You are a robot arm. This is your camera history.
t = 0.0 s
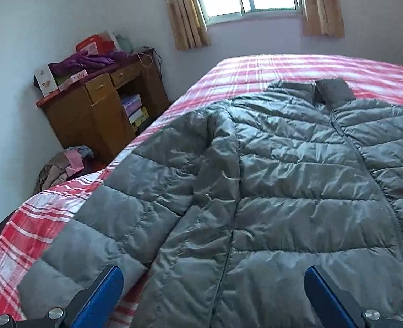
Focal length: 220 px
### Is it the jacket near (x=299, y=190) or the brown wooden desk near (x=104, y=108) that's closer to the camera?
That's the jacket.

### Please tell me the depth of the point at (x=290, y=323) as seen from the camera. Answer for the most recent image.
I'd estimate 0.11 m.

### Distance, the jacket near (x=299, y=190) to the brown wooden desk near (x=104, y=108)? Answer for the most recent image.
1.56 m

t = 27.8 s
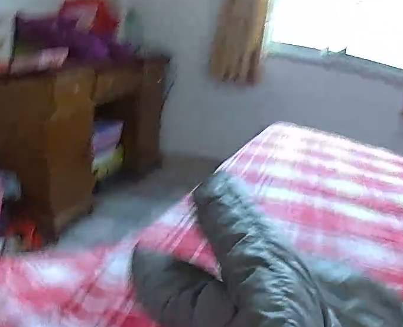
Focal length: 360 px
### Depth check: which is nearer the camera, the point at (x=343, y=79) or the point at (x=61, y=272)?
The point at (x=61, y=272) is nearer the lens.

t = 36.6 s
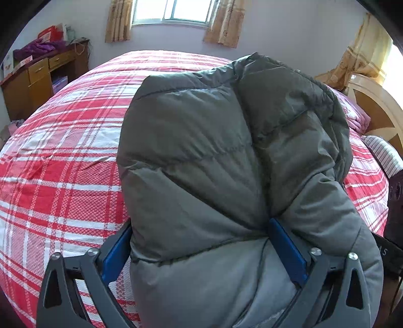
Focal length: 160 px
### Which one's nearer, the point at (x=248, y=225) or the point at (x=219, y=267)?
That's the point at (x=219, y=267).

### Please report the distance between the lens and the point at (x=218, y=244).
The depth is 0.09 m.

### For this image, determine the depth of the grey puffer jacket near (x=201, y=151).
I'd estimate 0.09 m.

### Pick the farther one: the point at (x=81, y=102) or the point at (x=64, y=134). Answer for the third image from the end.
The more distant is the point at (x=64, y=134).

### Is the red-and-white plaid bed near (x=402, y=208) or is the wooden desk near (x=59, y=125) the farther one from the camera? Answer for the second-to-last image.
The wooden desk.

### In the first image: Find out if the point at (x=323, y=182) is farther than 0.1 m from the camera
yes

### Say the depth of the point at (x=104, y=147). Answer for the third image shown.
About 0.16 m from the camera.

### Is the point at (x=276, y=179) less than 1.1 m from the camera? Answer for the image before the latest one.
yes

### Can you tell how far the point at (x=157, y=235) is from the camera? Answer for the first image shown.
That's 0.22 m.

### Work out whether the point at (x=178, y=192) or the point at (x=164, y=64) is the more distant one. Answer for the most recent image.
The point at (x=164, y=64), by depth.

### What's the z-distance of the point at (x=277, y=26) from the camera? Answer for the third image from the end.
Looks like 1.67 m.

